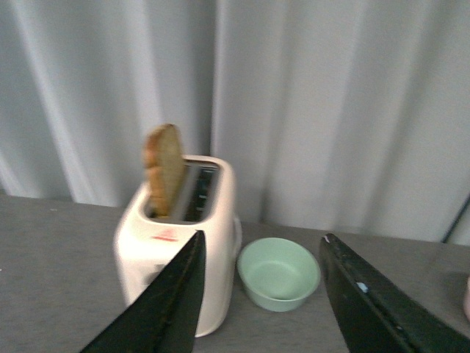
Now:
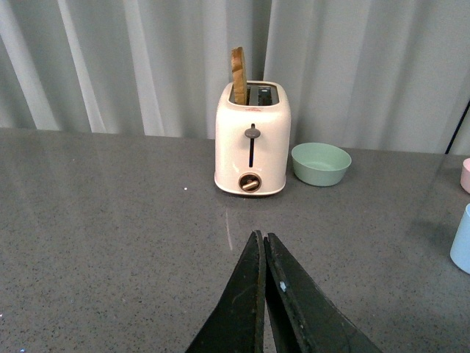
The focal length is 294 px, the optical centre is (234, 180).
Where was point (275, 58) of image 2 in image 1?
[226, 126]
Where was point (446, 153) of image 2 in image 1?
[446, 242]
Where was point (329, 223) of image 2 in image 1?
out of view
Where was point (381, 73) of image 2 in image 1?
[366, 146]
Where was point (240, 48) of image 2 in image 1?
[158, 133]
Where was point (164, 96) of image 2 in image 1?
[89, 163]
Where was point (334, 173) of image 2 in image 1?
[292, 303]
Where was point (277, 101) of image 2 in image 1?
[210, 211]
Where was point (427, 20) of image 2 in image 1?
[425, 88]
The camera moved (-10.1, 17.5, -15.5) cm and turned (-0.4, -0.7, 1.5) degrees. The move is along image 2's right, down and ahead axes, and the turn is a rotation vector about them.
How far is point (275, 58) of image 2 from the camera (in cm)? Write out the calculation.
In image 1: (226, 126)
Lens distortion: small
With the camera's turn undone = (226, 126) rotated by (0.4, 0.7, -1.5) degrees = (228, 124)
Parallax in y = 124 - 58 = 66 px
Pixels from centre = 124 - 180 = -56 px
Depth = (focal length * move down - pixels from centre * move ahead) / parallax = (294 * 17.5 - (-56) * (-15.5)) / 66 = (5145 - 868) / 66 = 4277 / 66 = 64.8 cm
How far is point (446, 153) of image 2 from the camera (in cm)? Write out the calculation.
In image 1: (446, 242)
Lens distortion: small
With the camera's turn undone = (446, 242) rotated by (0.4, 0.7, -1.5) degrees = (453, 235)
Parallax in y = 235 - 153 = 82 px
Pixels from centre = 235 - 180 = 55 px
Depth = (focal length * move down - pixels from centre * move ahead) / parallax = (294 * 17.5 - 55 * (-15.5)) / 82 = (5145 - (-852.5)) / 82 = 5997.5 / 82 = 73.1 cm
